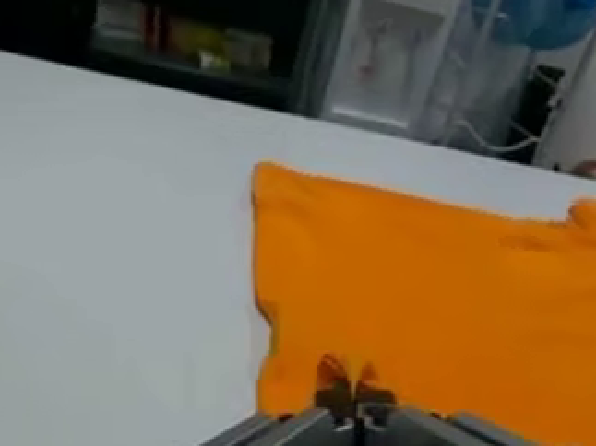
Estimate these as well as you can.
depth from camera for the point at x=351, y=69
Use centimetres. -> About 170.5 cm
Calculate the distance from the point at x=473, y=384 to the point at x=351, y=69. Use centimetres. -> About 145.2 cm
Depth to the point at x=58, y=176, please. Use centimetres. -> About 44.9 cm
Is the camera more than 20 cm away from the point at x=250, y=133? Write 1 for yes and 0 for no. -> 1
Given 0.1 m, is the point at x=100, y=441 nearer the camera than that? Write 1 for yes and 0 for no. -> 0
